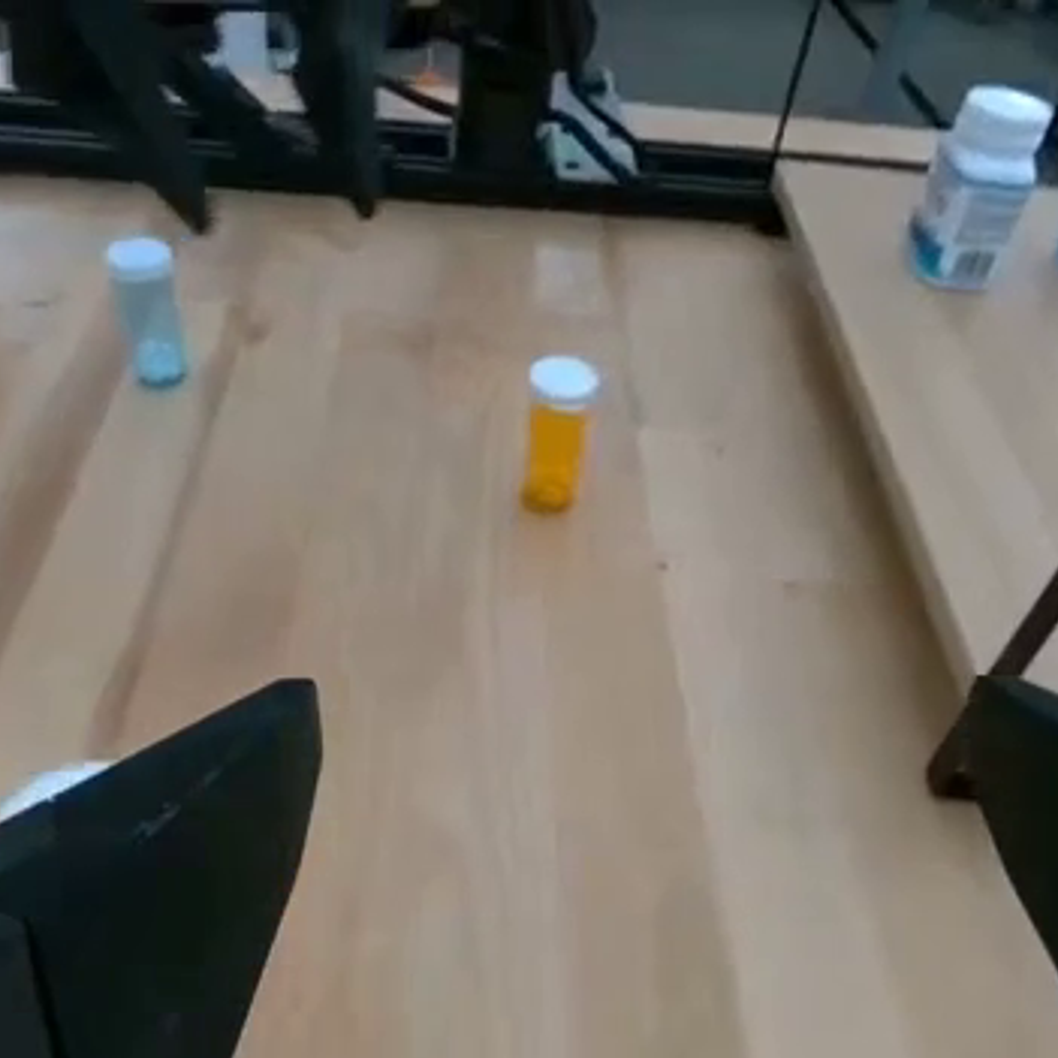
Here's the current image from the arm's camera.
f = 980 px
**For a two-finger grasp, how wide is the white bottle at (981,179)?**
4.4 centimeters

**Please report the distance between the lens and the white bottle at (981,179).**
44.2 centimeters

